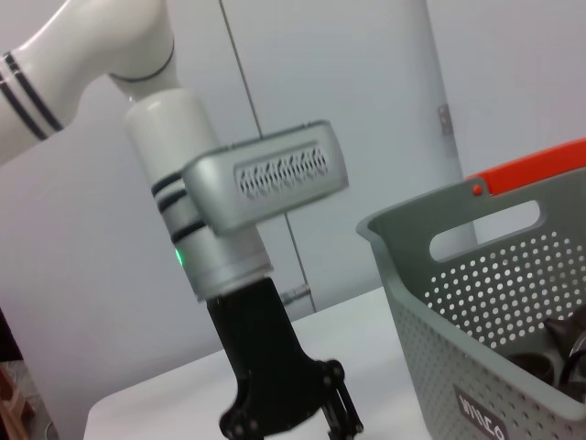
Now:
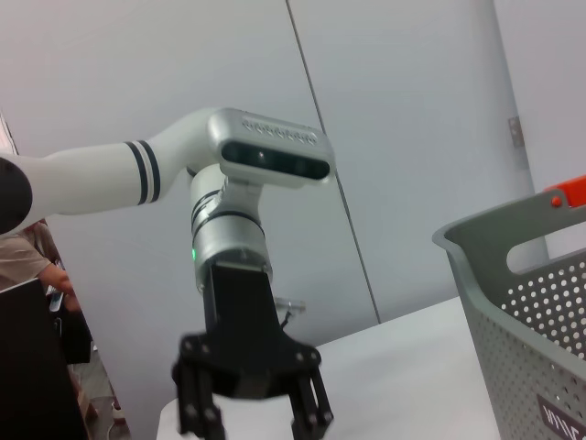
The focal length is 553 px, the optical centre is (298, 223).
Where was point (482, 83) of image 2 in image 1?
[411, 71]
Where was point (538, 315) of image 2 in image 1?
[461, 302]
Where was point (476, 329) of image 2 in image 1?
[398, 319]
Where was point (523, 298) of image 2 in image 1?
[446, 285]
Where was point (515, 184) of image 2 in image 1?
[444, 170]
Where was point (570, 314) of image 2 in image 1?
[492, 301]
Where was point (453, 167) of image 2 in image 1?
[385, 154]
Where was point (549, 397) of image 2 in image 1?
[464, 387]
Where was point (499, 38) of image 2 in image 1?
[427, 25]
